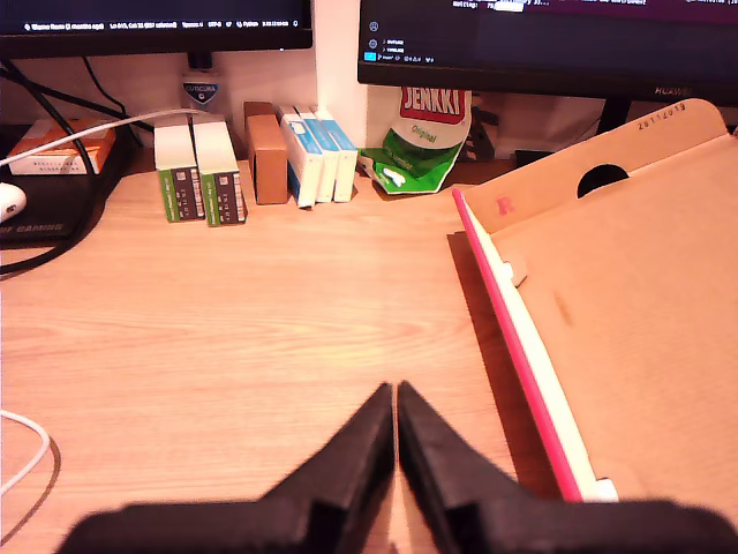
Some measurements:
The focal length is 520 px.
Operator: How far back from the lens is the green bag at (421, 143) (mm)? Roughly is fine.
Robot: ~582 millimeters
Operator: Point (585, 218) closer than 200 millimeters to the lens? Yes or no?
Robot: No
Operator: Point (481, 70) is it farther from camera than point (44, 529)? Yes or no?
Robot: Yes
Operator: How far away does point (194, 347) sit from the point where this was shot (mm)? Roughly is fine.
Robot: ~330 millimeters
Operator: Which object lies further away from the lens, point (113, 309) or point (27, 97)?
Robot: Point (27, 97)
